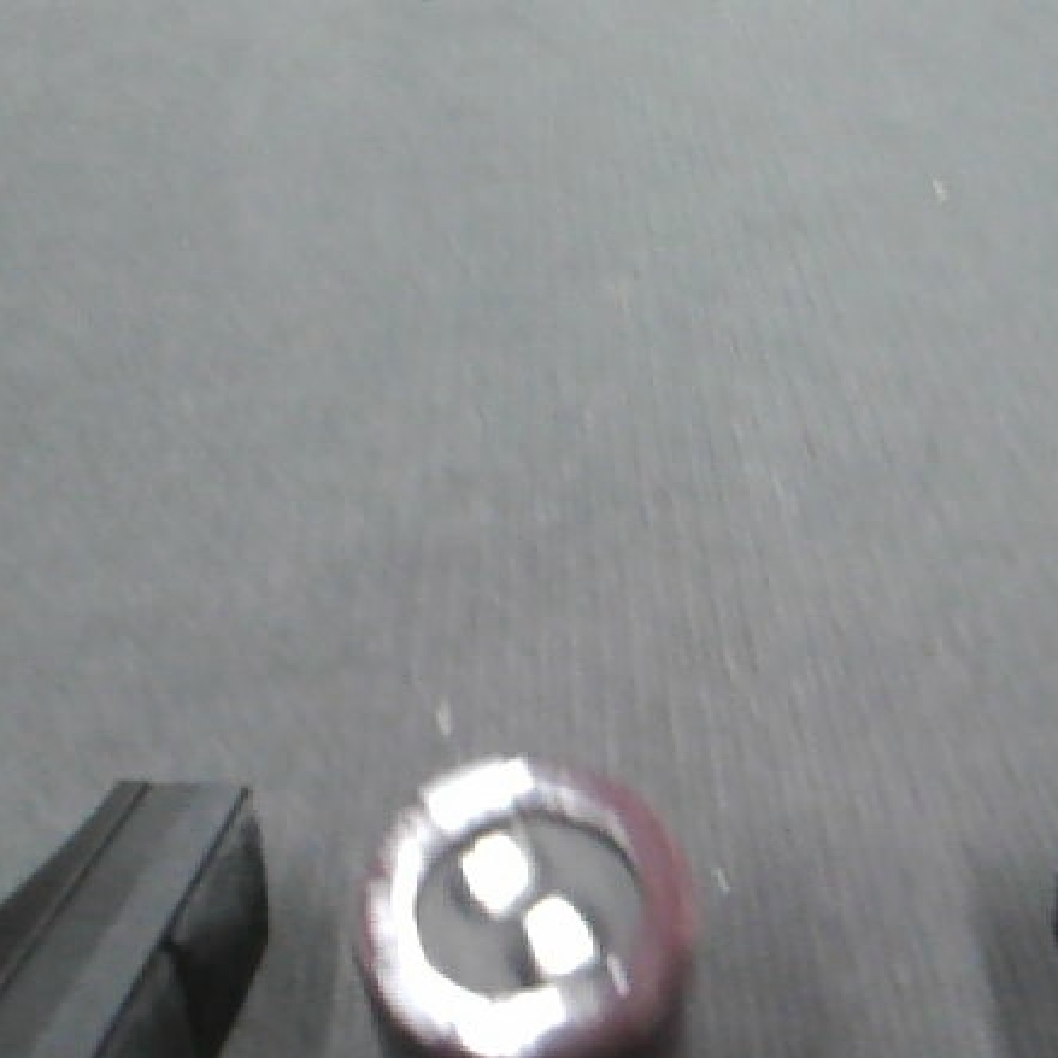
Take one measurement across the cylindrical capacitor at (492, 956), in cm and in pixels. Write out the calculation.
Physical span ~ 2.6 cm
Edge pixels: (360, 956), (690, 956)
Apparent span = 690 - 360 = 330 px
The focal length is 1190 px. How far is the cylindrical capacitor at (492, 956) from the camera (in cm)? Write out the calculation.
Depth = focal length * physical span / apparent span = 1190 * 2.6 / 330 = 9.4 cm
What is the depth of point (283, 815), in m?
0.15
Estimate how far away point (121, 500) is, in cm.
20.7
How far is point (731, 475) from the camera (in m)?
0.21
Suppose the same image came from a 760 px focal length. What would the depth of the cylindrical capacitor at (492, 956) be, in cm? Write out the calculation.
Depth = focal length * physical span / apparent span = 760 * 2.6 / 330 = 6.0 cm
